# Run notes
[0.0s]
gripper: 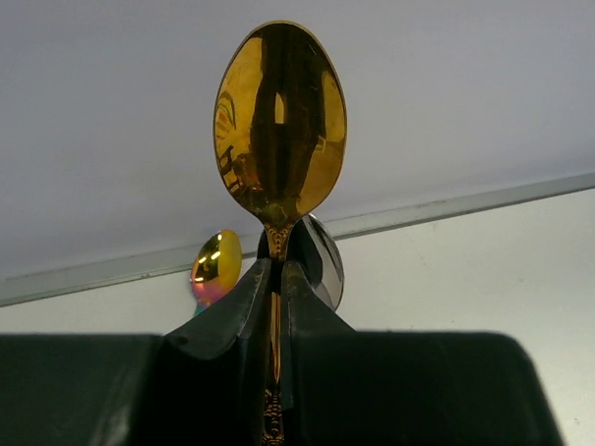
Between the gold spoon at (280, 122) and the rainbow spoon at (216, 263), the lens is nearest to the gold spoon.
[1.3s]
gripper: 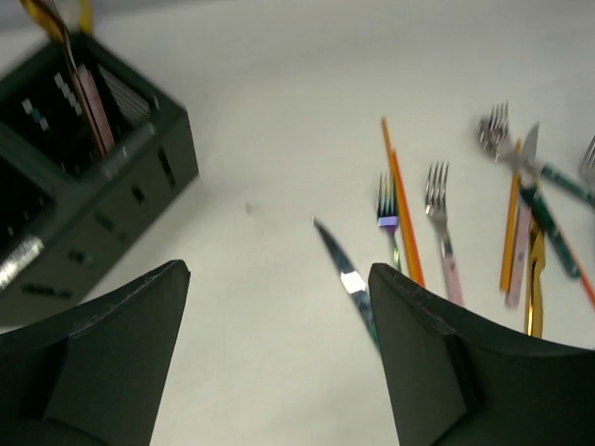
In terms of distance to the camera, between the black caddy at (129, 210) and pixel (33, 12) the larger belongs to the black caddy at (129, 210).
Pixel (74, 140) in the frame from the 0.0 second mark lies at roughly 26.1 centimeters from the camera.
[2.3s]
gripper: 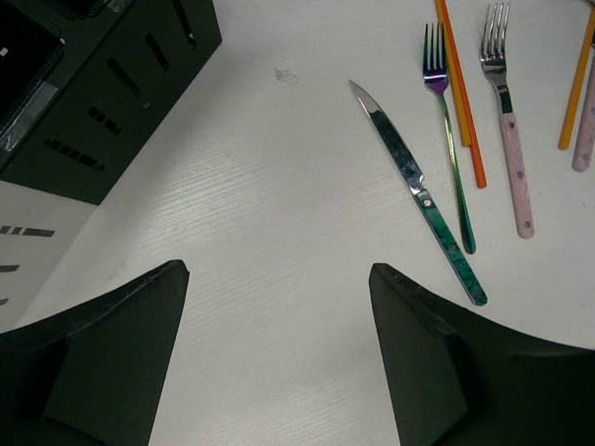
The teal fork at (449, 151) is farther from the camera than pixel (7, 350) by 28.8 centimeters.
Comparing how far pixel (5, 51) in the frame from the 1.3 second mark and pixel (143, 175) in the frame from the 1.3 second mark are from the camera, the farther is pixel (5, 51) in the frame from the 1.3 second mark.
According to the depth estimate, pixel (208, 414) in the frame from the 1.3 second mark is 33.3 centimeters from the camera.
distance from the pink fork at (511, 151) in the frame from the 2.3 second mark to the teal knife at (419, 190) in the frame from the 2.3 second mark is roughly 9.2 centimeters
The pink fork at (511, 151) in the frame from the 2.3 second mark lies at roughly 34.9 centimeters from the camera.
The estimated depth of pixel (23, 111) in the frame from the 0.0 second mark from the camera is 23.5 centimeters.
